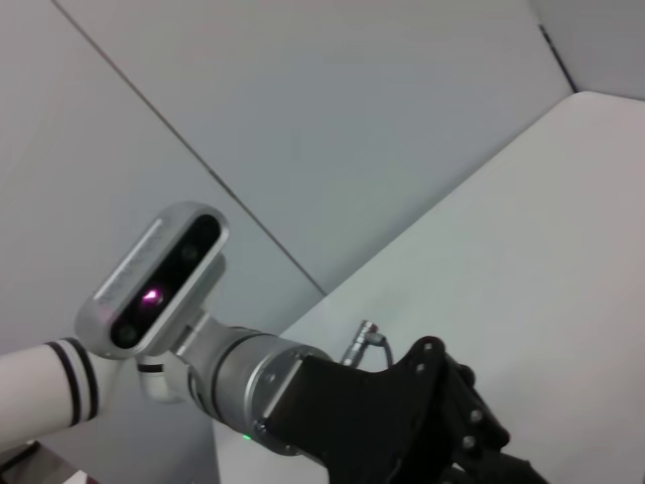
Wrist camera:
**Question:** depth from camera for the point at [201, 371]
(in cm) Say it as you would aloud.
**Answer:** thirty-four centimetres

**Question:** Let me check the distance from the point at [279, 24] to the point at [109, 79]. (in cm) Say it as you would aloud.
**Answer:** eighteen centimetres

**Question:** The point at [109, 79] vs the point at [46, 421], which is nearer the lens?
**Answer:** the point at [46, 421]

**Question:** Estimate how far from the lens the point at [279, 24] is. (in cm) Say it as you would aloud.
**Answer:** sixty-five centimetres

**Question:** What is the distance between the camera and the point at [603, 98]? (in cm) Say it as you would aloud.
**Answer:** seventy centimetres

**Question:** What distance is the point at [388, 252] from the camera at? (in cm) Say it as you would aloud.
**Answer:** seventy-four centimetres

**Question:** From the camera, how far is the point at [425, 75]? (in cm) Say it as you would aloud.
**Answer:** seventy-one centimetres

